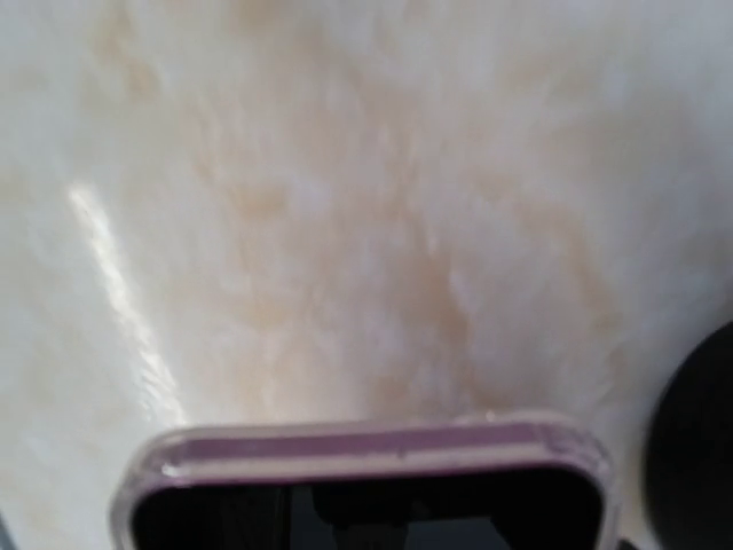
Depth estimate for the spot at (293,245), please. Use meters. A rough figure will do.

0.20 m

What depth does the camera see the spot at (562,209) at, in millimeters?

202 mm

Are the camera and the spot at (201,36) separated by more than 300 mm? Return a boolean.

false

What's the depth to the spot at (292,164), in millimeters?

200 mm

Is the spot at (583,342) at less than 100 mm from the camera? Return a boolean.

false

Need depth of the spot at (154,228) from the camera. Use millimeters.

199 mm

